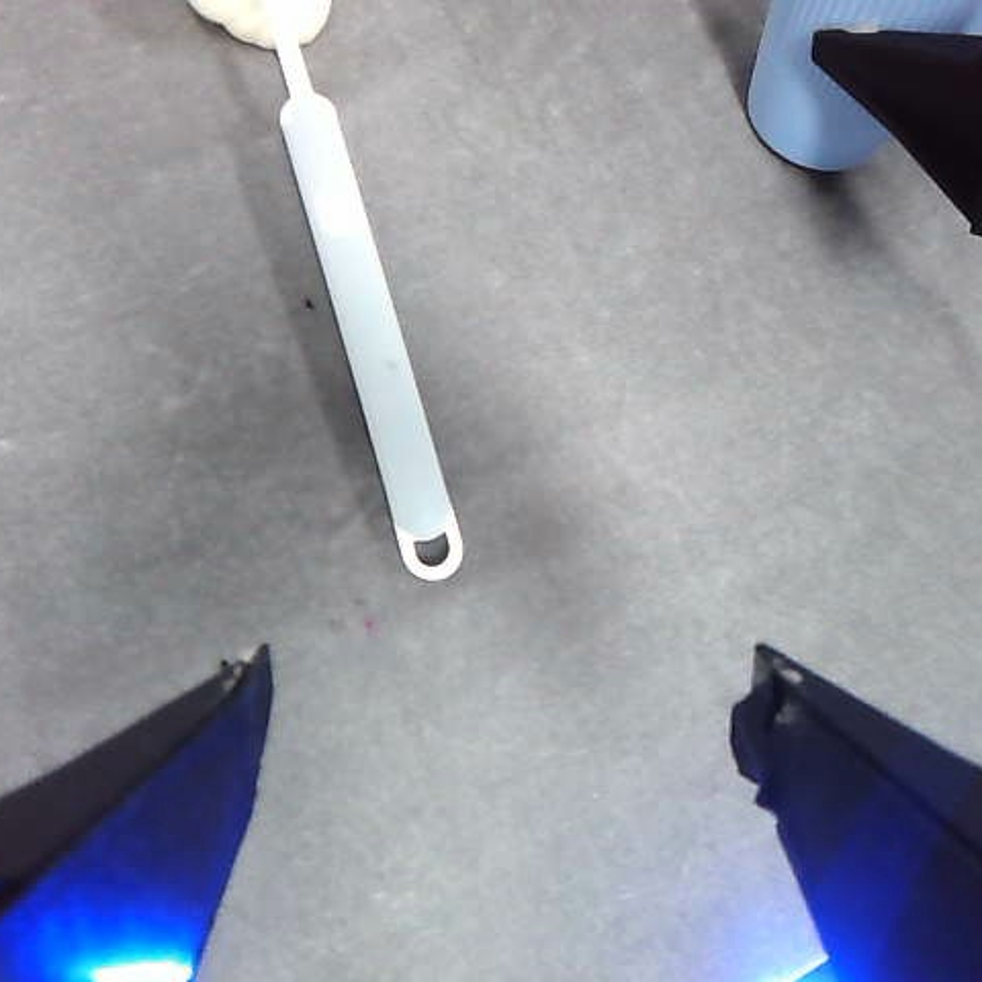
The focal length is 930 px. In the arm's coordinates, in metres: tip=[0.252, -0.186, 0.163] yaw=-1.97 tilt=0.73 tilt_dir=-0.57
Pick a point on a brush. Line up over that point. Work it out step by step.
Brush: at (363, 307)
Going straight down, the gripper lands at: (433, 763)
Gap right in the picture ≈ -0.028 m
Gap up in the picture ≈ 0.138 m
Picture right, in the arm's axes = (cos(yaw), sin(yaw)) = (cos(-1.97), sin(-1.97)) = (-0.389, -0.921)
Picture up, in the arm's axes = (-sin(yaw), cos(yaw)) = (0.921, -0.389)
Move = gap right × picture right + gap up × picture up = -0.028 × (-0.389, -0.921) + 0.138 × (0.921, -0.389) = (0.138, -0.028) m
New position = tip + move = (0.252, -0.186) + (0.138, -0.028) = (0.390, -0.214) m
Distance to move = √(0.138² + (-0.028)²) = 0.141 m
Already lined up (within 0.02 m)? 0.141 ≥ 0.02, so no
